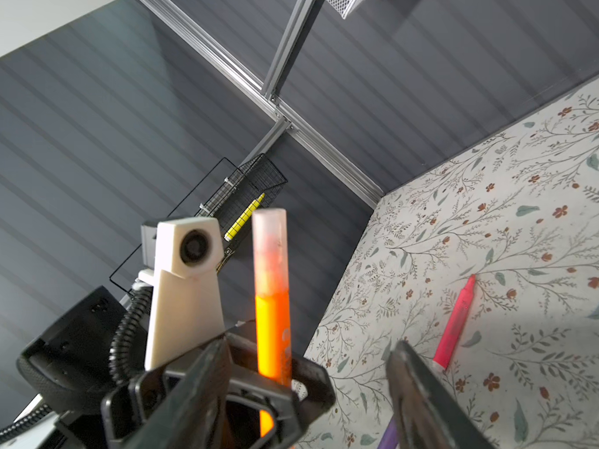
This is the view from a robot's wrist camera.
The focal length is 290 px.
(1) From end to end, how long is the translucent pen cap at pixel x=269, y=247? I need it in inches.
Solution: 1.4 inches
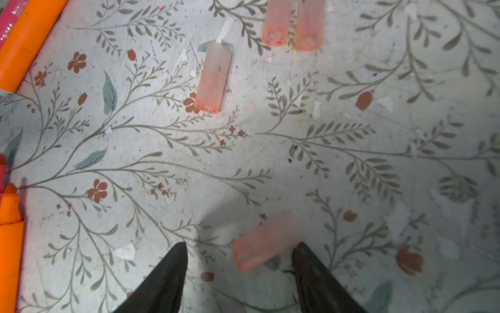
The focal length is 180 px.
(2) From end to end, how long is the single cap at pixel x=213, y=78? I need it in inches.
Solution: 1.6 inches
